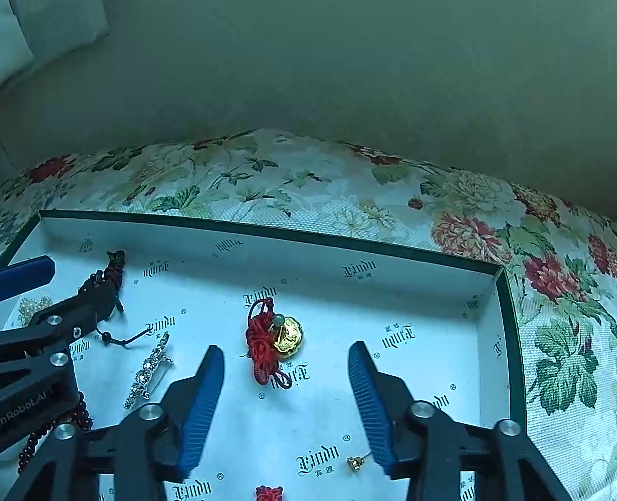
Question: How far off is point x=314, y=12 from whoever took this picture? Reply in plain English.
Answer: It's 25.6 cm away.

Question: How far into the scene is point x=152, y=60, counting from the camera? Reply in plain English.
Answer: The depth is 29.8 cm.

Question: Does the gap between the lens and point x=357, y=210 exceed 50 cm?
Answer: nope

